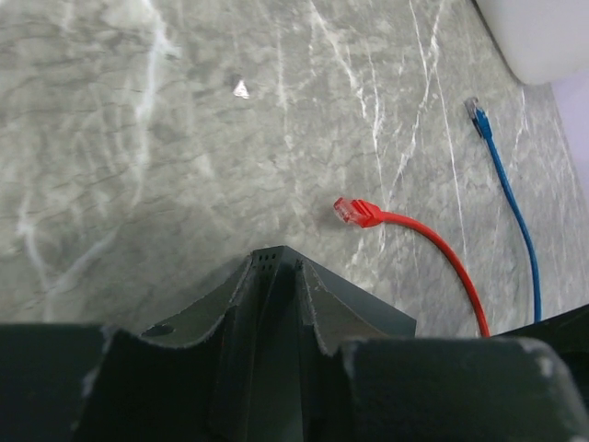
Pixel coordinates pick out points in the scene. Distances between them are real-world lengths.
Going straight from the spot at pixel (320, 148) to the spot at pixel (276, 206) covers 5.0 cm.
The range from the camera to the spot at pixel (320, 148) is 20.9 cm.
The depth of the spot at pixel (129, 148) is 14.1 cm.
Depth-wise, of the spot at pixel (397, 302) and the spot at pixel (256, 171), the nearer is the spot at pixel (256, 171).
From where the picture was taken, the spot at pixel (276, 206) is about 18.3 cm away.
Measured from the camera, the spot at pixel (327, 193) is 20.7 cm away.
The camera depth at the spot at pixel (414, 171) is 26.9 cm.
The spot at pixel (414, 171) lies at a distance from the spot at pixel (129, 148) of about 20.1 cm.
